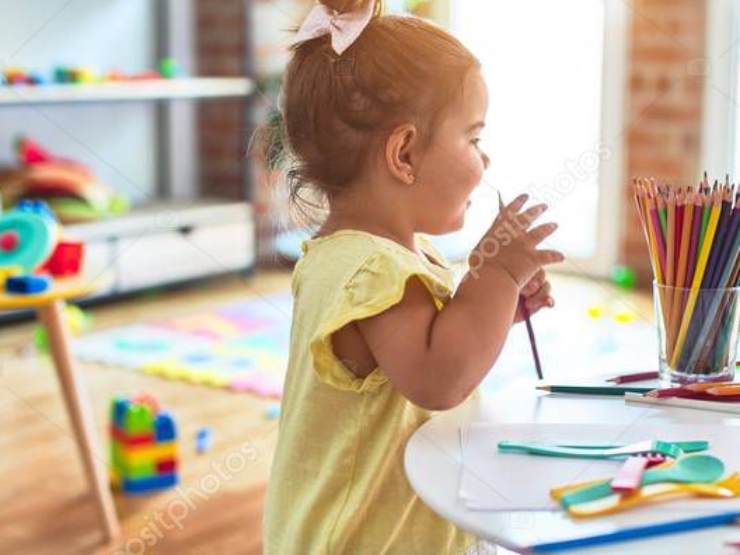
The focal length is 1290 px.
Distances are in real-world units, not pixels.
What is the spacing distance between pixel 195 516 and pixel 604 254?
8.19 ft

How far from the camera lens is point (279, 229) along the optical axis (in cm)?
465

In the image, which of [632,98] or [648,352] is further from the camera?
[632,98]

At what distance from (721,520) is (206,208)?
3.56m

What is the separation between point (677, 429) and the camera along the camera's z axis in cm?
102

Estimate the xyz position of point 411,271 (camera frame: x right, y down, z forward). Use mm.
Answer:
(32, -5, 1000)

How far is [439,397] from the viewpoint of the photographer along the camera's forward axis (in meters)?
0.98

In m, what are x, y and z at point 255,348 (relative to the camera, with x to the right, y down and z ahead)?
(-0.30, 0.19, 3.45)

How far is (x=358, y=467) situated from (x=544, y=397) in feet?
0.62

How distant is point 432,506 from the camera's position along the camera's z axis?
2.81 ft

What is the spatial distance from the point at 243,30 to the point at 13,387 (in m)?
1.78

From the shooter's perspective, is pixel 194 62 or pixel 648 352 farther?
pixel 194 62

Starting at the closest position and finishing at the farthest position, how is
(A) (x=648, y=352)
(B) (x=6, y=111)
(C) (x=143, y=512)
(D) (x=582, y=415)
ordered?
(D) (x=582, y=415)
(C) (x=143, y=512)
(A) (x=648, y=352)
(B) (x=6, y=111)

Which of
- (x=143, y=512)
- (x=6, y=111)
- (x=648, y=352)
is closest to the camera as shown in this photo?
(x=143, y=512)

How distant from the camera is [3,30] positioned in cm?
392

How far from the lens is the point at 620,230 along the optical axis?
4.41 meters

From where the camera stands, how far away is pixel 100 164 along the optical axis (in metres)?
4.32

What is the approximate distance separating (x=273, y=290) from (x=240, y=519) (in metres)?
2.06

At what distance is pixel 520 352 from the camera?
11.0 feet

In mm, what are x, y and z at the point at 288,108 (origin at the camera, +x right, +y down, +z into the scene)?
(-70, -145, 1117)

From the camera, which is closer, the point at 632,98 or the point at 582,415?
the point at 582,415

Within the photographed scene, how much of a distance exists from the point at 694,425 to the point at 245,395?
206cm

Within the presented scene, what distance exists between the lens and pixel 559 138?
14.8ft
